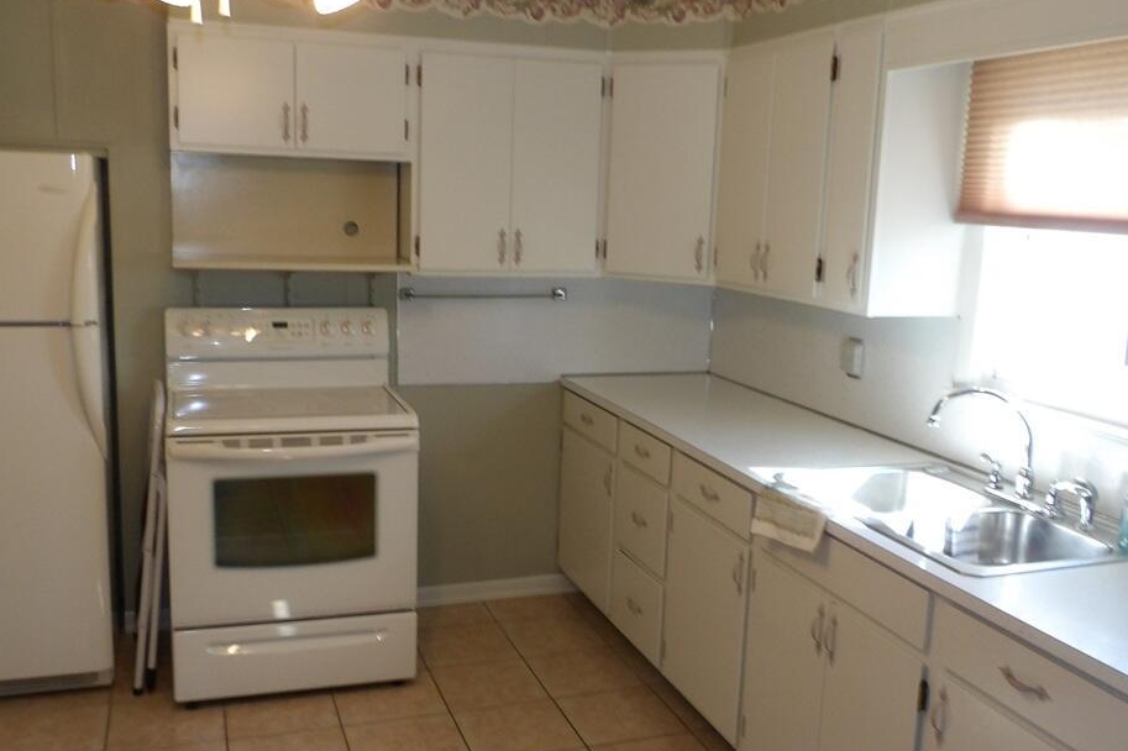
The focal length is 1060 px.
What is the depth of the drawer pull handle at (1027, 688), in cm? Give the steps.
Opposite edges: (999, 672), (1050, 700)
Real span ≈ 10.7 cm
Apparent span = √((1050 - 999)² + (700 - 672)²) = 58 px
Depth = focal length × real span / apparent span = 1060 × 10.7 / 58 = 195.6 cm
